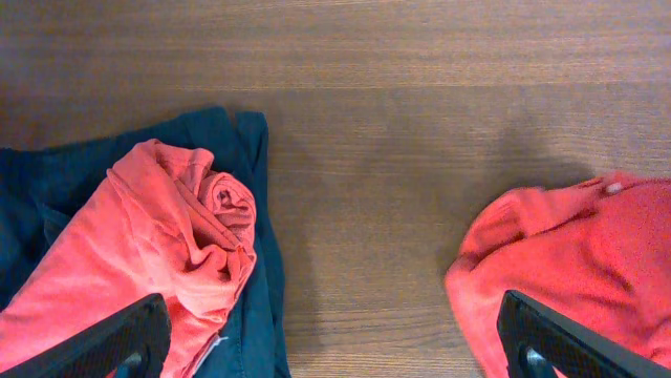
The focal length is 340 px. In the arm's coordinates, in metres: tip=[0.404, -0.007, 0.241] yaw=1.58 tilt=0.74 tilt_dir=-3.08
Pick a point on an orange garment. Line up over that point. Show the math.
Orange garment: pixel (157, 237)
Going straight down, the gripper lands at: (348, 295)
Offset right in the picture ≈ -0.141 m
Offset up in the picture ≈ 0.041 m
Picture right, in the arm's axes = (cos(yaw), sin(yaw)) = (cos(1.58), sin(1.58)) = (-0.009, 1.000)
Picture up, in the arm's axes = (-sin(yaw), cos(yaw)) = (-1.000, -0.009)
Move = offset right × picture right + offset up × picture up = -0.141 × (-0.009, 1.000) + 0.041 × (-1.000, -0.009) = (-0.040, -0.141) m
Target = tip + move = (0.404, -0.007) + (-0.040, -0.141) = (0.364, -0.148) m
Distance to move = √((-0.040)² + (-0.141)²) = 0.147 m
Lined up to begin with (within 0.02 m)? 0.147 ≥ 0.02, so no
